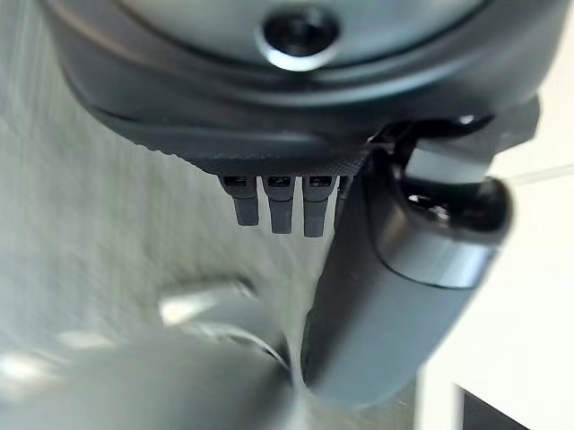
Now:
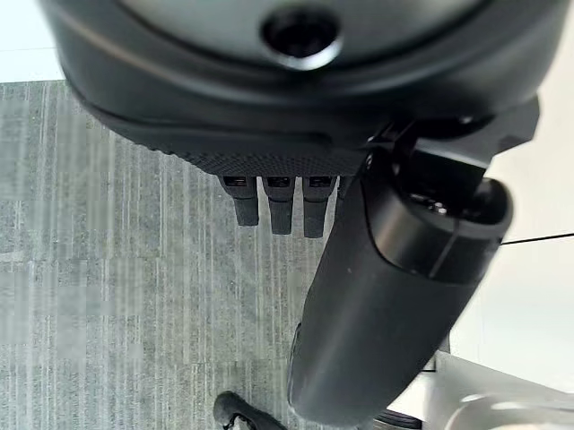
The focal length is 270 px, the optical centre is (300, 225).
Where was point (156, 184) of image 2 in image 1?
hidden
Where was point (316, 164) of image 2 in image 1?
on the gripper
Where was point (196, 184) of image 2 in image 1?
hidden
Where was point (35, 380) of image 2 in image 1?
out of view
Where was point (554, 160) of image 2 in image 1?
hidden
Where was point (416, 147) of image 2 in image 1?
on the gripper
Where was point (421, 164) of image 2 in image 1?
on the gripper
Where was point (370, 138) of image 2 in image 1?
on the gripper
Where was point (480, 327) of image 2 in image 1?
hidden
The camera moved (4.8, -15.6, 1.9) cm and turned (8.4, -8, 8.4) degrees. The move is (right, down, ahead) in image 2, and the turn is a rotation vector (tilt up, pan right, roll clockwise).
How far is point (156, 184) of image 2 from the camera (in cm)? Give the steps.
Match in image 1: hidden, so can't triangulate
Estimated depth ≈ 57.5 cm
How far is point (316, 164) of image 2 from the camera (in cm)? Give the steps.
Match in image 1: it moves with the camera, so can't triangulate
Estimated depth ≈ 7.6 cm
